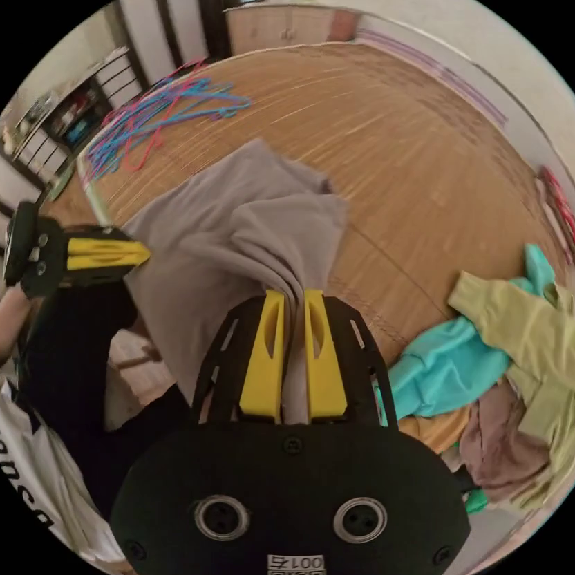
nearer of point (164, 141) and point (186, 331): Point (186, 331)
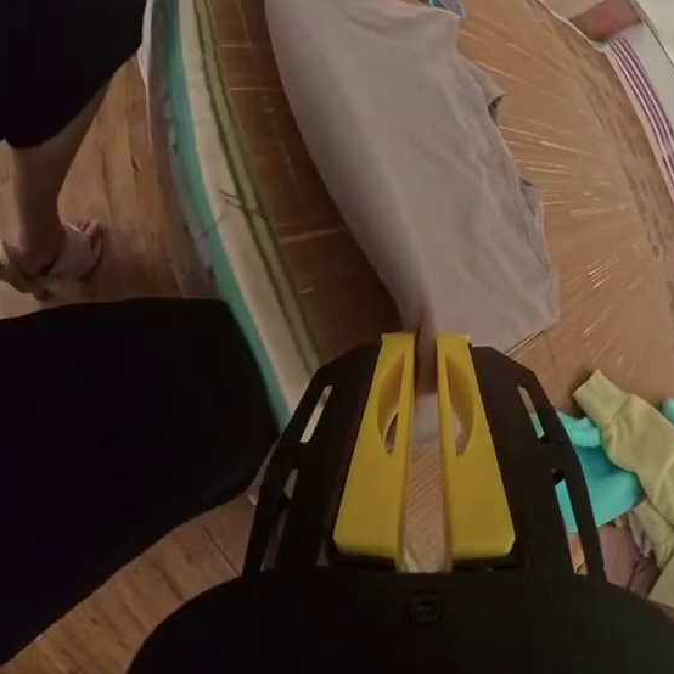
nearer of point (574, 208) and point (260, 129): Point (260, 129)
